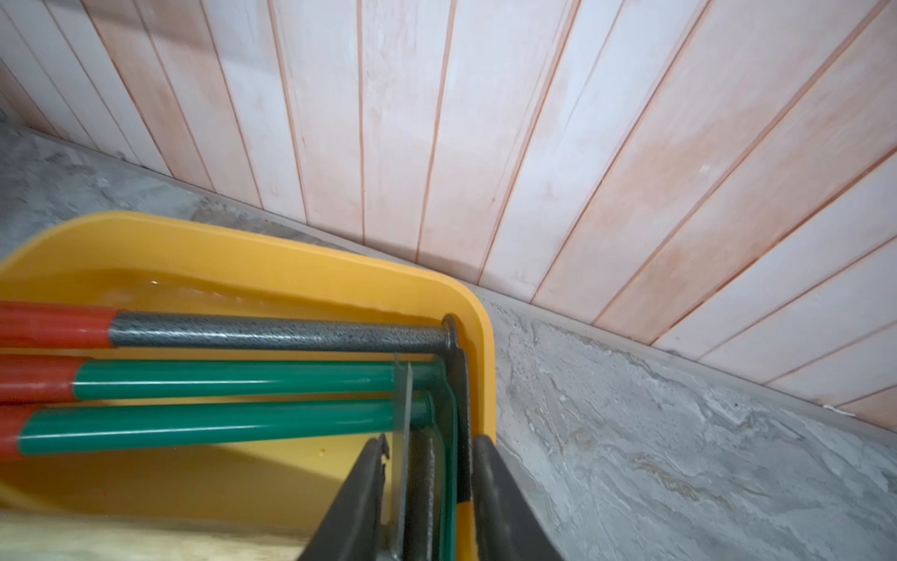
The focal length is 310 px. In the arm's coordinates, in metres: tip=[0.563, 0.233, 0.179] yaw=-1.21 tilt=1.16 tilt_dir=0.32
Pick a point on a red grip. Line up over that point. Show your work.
Red grip: at (73, 328)
Going straight down, the gripper lands at: (410, 512)
Error right in the image ≈ -0.209 m
Error up in the image ≈ 0.074 m
Image right, in the arm's axes = (cos(yaw), sin(yaw)) = (cos(-1.21), sin(-1.21)) = (0.353, -0.936)
Image up, in the arm's axes = (-sin(yaw), cos(yaw)) = (0.936, 0.353)
Move = error right * image right + error up * image up = -0.209 * (0.353, -0.936) + 0.074 * (0.936, 0.353) = (-0.005, 0.222) m
New position = tip + move = (0.563, 0.233) + (-0.005, 0.222) = (0.558, 0.455) m
Distance to move = sqrt((-0.005)^2 + 0.222^2) = 0.222 m
Lined up to begin with (within 0.02 m)? 0.222 >= 0.02, so no
